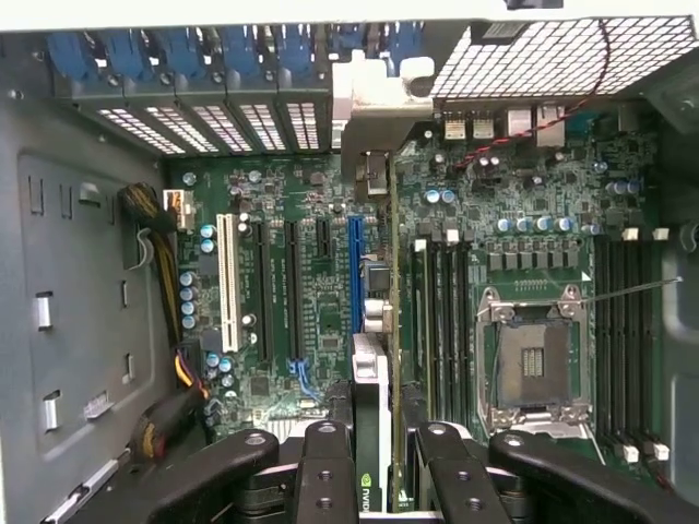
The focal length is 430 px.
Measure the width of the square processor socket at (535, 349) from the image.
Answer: ~4.8 centimeters.
